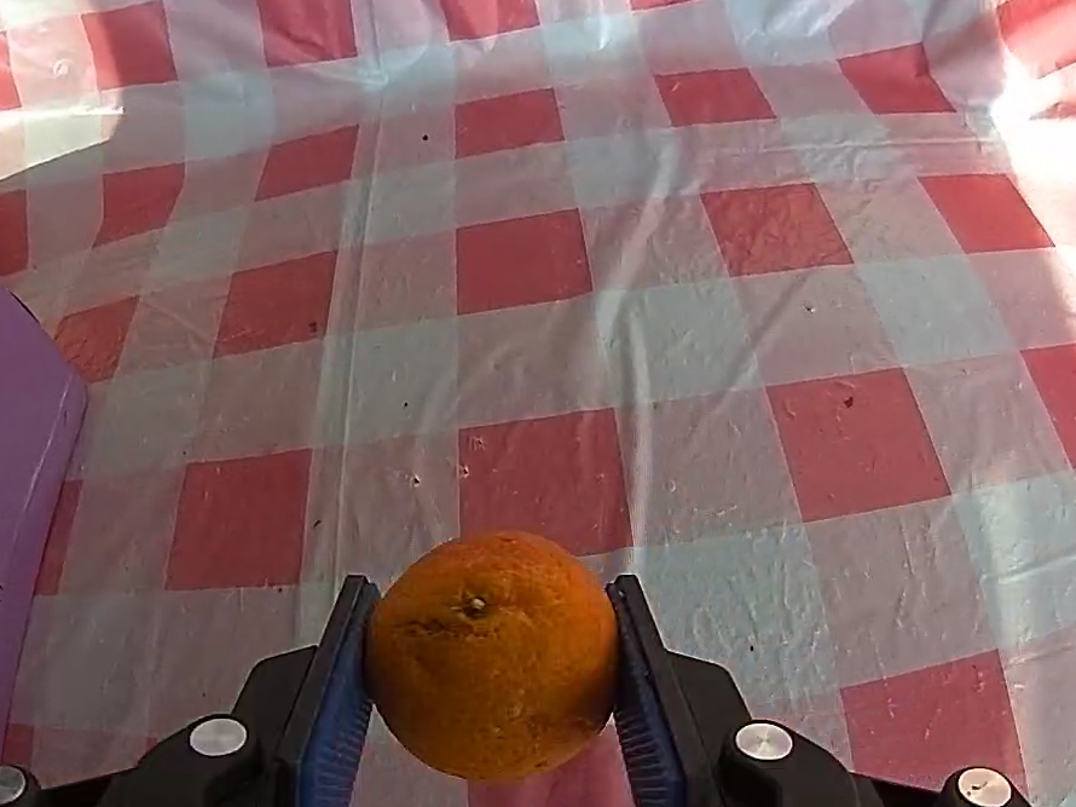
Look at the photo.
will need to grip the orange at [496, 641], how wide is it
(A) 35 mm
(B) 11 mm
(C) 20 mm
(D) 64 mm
A

